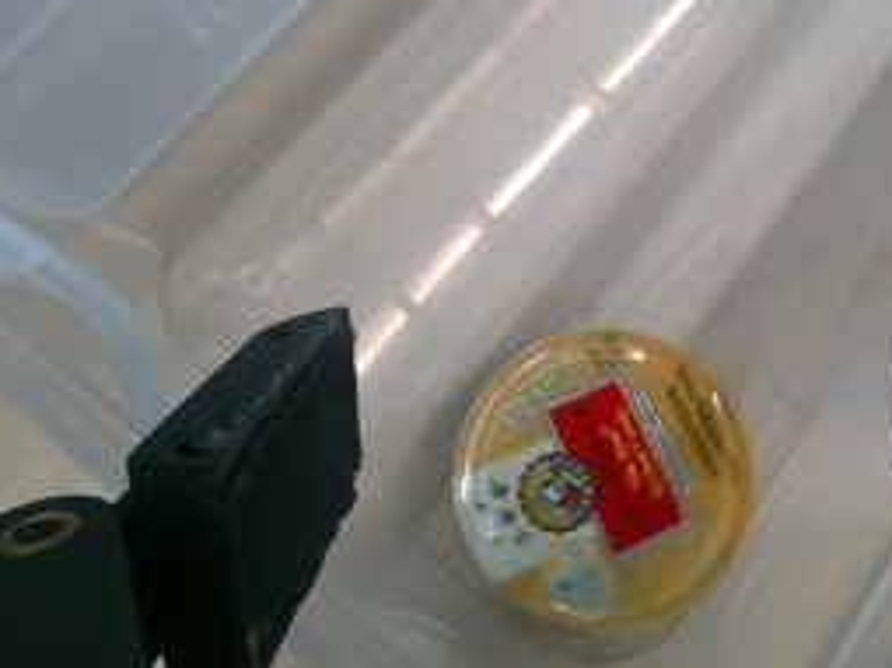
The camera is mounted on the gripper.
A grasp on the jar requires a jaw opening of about 0.070 m.
